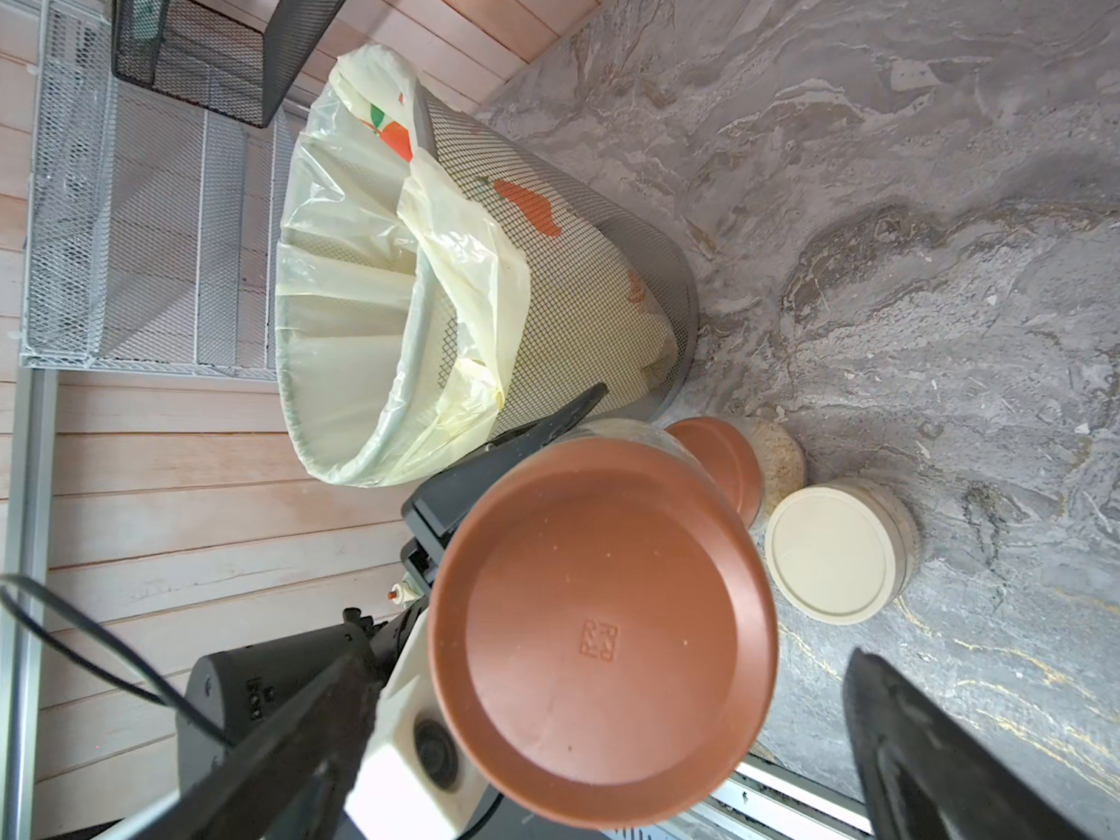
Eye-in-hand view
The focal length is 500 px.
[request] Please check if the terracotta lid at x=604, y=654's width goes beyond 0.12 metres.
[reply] nope
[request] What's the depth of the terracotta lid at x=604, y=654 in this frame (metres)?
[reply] 0.110
